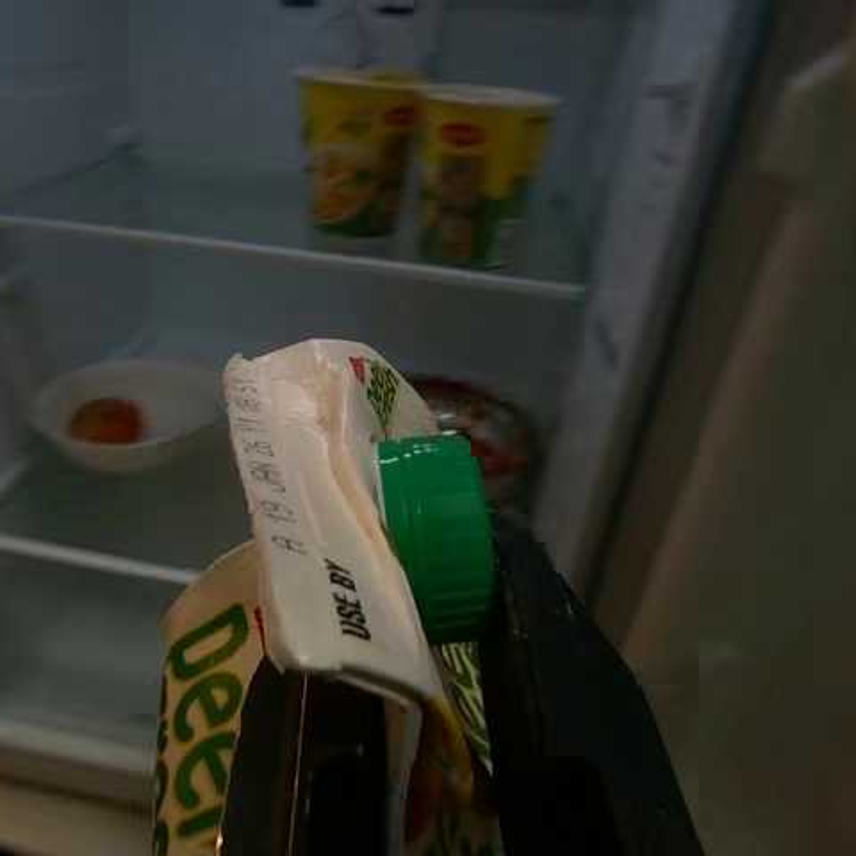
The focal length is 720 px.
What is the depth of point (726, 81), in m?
0.290
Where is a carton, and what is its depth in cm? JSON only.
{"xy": [302, 678], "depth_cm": 6.8}
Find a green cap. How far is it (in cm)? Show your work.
Position in the image: (434, 530)
Endpoints: (425, 435), (456, 643)
Size in pixels = sqrt((456 - 425)**2 + (643 - 435)**2) = 210 px
Real size ~ 2.6 cm
Depth = focal length * real size / size in pixels = 720 * 2.6 / 210 = 8.9 cm
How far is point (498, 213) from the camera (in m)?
0.445
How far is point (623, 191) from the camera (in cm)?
40.6
